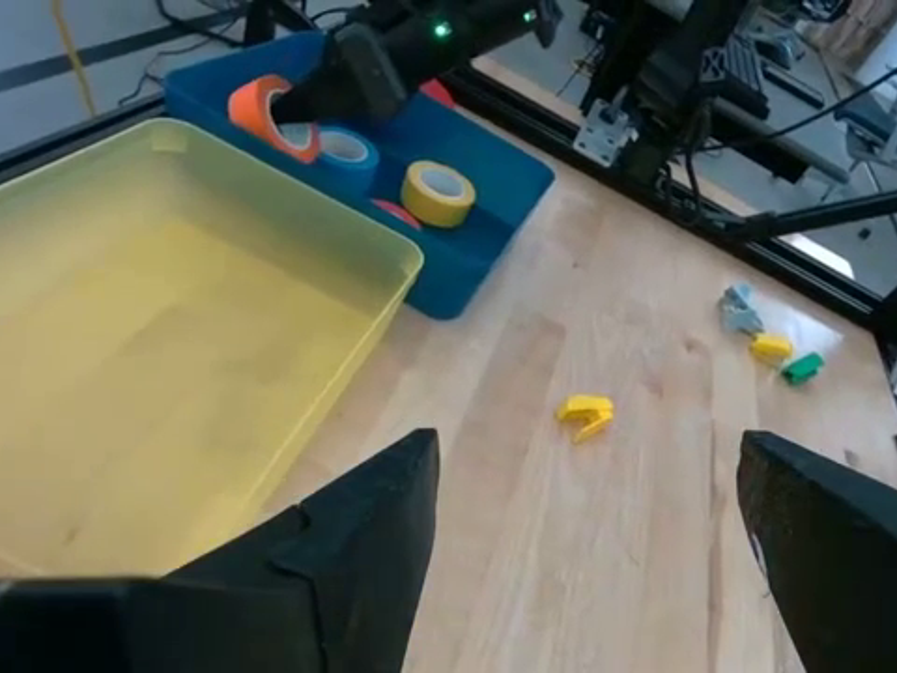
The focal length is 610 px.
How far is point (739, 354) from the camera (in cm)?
58.7
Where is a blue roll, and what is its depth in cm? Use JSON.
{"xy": [346, 161], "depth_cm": 48.5}
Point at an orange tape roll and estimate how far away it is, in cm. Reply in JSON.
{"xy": [292, 137], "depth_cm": 43.6}
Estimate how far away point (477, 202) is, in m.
0.571
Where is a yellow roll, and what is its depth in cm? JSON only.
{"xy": [438, 189], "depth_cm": 51.5}
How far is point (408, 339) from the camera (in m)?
0.424
